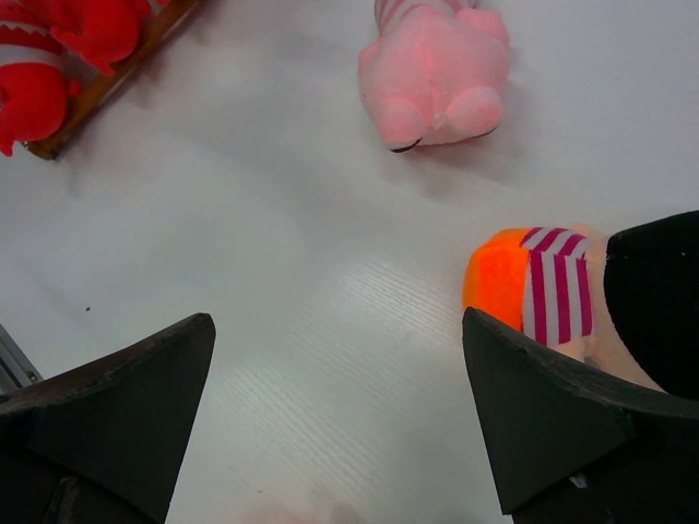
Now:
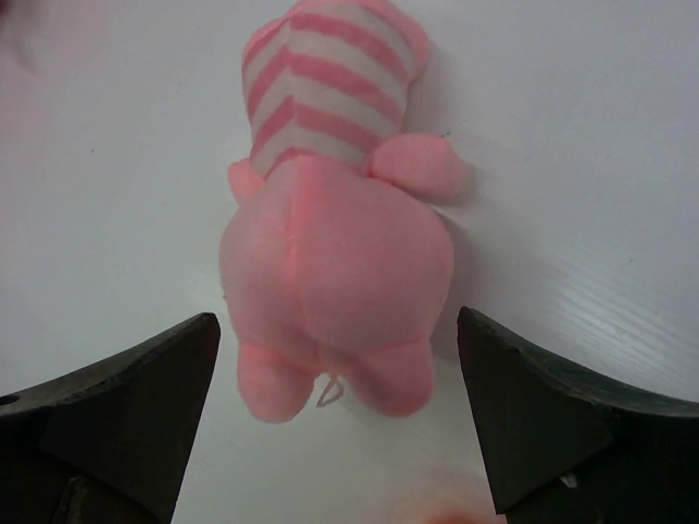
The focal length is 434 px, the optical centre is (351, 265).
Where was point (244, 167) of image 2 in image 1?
[371, 46]
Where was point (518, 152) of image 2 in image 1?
[541, 37]
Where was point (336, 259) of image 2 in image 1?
[446, 37]
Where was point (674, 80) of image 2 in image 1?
out of view
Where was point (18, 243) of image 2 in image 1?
[177, 150]
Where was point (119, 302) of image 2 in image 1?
[256, 171]
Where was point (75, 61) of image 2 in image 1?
[239, 38]
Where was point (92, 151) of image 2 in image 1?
[245, 84]
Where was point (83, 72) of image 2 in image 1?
[244, 42]
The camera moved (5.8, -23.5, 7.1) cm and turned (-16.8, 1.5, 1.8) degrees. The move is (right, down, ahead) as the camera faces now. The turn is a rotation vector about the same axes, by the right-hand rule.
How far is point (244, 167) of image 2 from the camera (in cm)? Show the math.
In image 1: (371, 46)
Lens distortion: small
Corrected for the turn = (371, 46) rotated by (16.8, -1.5, -1.8) degrees = (352, -148)
Parallax in y = -148 - 167 = -315 px
Pixels from centre = -148 - 265 = -413 px
Depth = (focal length · move down - pixels from centre · move ahead) / parallax = (434 · (-23.5) - (-413) · 7.1) / (-315) = (-10199 - (-2932.3)) / (-315) = -7266.7 / (-315) = 23.1 cm
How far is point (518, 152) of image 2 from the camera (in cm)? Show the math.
In image 1: (541, 37)
Lens distortion: small
Corrected for the turn = (541, 37) rotated by (16.8, -1.5, -1.8) degrees = (560, -165)
Parallax in y = -165 - 152 = -317 px
Pixels from centre = -165 - 265 = -430 px
Depth = (focal length · move down - pixels from centre · move ahead) / parallax = (434 · (-23.5) - (-430) · 7.1) / (-317) = (-10199 - (-3053)) / (-317) = -7146 / (-317) = 22.5 cm
